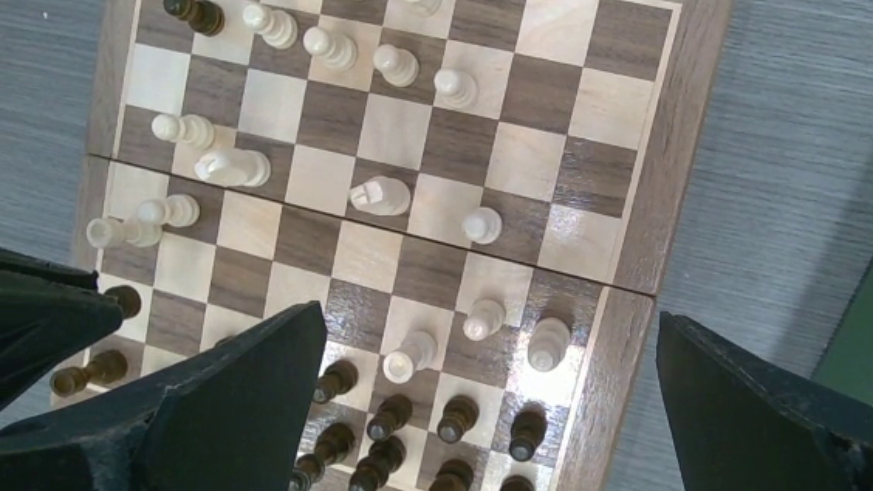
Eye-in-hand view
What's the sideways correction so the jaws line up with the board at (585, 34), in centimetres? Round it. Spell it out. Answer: Four centimetres right
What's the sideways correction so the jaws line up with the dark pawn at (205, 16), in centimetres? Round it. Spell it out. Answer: Thirteen centimetres left
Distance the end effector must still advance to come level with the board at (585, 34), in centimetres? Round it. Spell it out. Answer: Fifteen centimetres
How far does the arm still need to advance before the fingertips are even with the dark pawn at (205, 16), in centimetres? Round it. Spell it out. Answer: Seventeen centimetres
